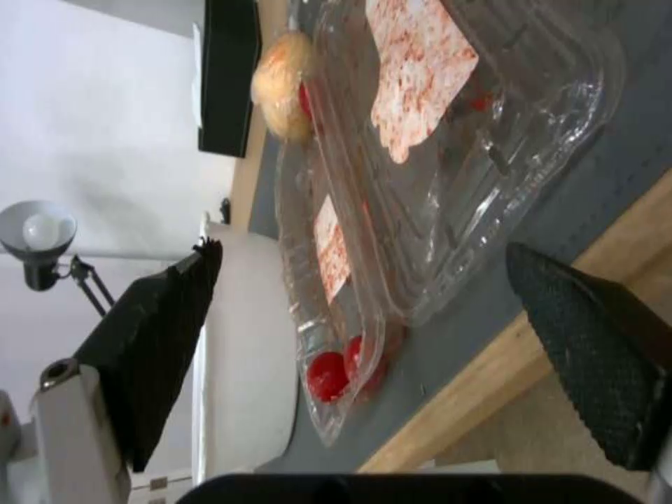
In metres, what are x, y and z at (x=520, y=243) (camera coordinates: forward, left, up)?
(0.123, -0.067, 0.002)

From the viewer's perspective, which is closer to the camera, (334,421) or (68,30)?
(334,421)

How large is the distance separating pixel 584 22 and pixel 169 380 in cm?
14.8

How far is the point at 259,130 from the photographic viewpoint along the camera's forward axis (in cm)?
61.8

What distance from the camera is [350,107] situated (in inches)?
10.02

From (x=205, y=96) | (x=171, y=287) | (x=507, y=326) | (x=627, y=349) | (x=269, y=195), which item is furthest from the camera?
(x=205, y=96)

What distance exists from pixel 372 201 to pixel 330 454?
16.4 cm

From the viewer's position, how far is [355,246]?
0.213 metres

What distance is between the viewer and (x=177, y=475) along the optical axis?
1.092m

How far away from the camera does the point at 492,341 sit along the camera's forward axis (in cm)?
13.6

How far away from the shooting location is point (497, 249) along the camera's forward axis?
134 mm

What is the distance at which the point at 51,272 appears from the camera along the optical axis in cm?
76.6

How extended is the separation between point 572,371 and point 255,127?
63.8cm

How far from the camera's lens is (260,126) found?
0.609 metres

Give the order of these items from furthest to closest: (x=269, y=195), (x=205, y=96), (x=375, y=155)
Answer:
(x=205, y=96), (x=269, y=195), (x=375, y=155)

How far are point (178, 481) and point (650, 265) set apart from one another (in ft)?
4.215

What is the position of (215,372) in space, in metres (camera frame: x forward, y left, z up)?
(0.288, 0.102, -0.079)

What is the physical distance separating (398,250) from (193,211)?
36.64 inches

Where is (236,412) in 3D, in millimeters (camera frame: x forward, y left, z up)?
(300, 88, -109)

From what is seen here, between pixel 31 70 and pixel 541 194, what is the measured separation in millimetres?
913

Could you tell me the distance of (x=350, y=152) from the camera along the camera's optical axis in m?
0.246

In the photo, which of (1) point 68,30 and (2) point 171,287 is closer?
(2) point 171,287

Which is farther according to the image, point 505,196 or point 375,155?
point 375,155
